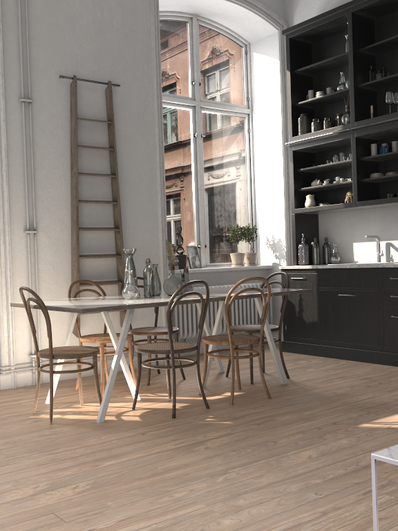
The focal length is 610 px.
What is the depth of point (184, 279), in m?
4.961
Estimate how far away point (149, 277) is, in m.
4.789
